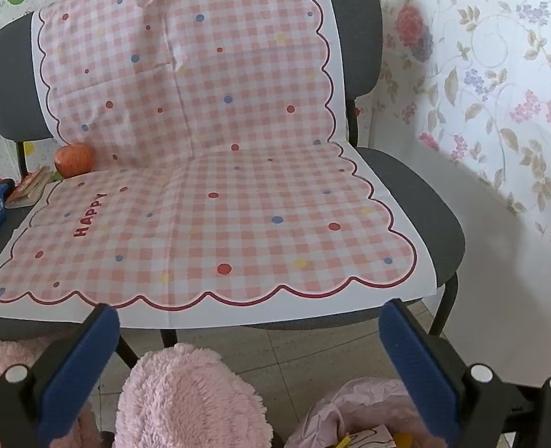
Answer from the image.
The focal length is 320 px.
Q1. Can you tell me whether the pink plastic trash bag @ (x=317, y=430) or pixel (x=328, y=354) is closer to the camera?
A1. the pink plastic trash bag @ (x=317, y=430)

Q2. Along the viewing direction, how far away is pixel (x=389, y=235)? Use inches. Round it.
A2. 15 in

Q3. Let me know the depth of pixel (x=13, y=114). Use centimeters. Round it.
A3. 47 cm

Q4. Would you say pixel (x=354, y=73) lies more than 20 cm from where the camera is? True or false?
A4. true

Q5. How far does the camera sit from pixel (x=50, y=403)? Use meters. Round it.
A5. 0.05 m

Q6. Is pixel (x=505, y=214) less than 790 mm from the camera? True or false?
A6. true

